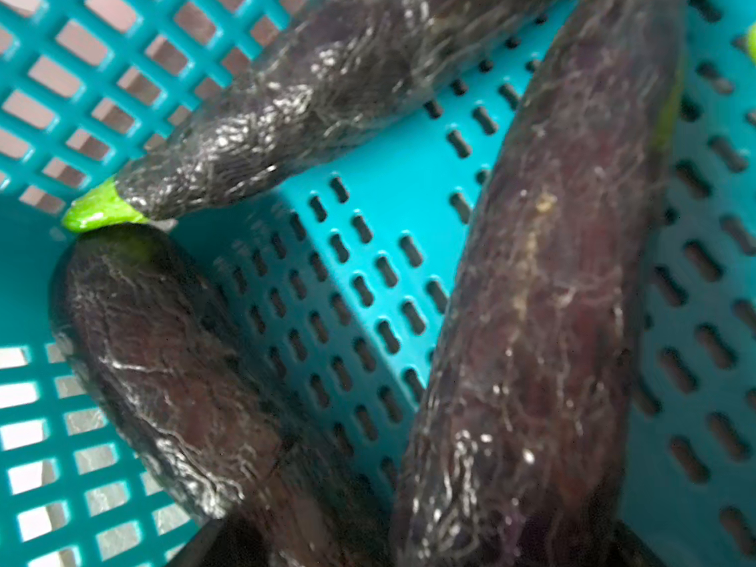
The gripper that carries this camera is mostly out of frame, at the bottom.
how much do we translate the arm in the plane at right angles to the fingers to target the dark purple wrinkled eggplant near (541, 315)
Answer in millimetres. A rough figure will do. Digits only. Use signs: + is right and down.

20, -53

